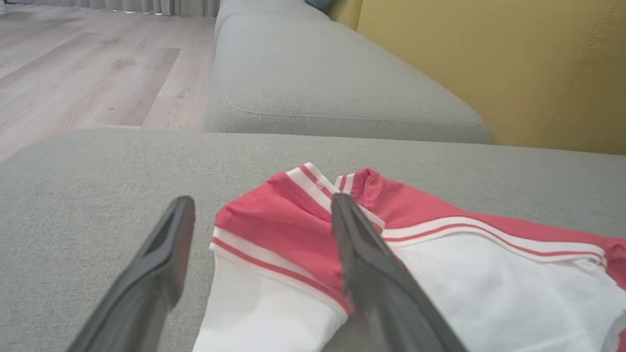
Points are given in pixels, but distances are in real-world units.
Question: So how far is the spot at pixel (320, 153) from the spot at pixel (260, 282)?
Answer: Approx. 236 mm

Question: How far back from the lens is the spot at pixel (501, 259)?
Answer: Approx. 243 mm

Question: Find the distance between the spot at pixel (561, 285) and the camera.
Answer: Approx. 233 mm

Question: Distance of the spot at pixel (260, 282) from the lens?
Answer: Approx. 215 mm

Question: whats closer to the camera the spot at pixel (104, 91) or the spot at pixel (13, 17)
Answer: The spot at pixel (104, 91)

Question: Which is farther from the spot the photo was taken from, the spot at pixel (546, 97) or the spot at pixel (320, 153)?
Answer: The spot at pixel (546, 97)

Question: how far is it the spot at pixel (13, 17) to the spot at pixel (501, 259)
Answer: Approx. 3577 mm

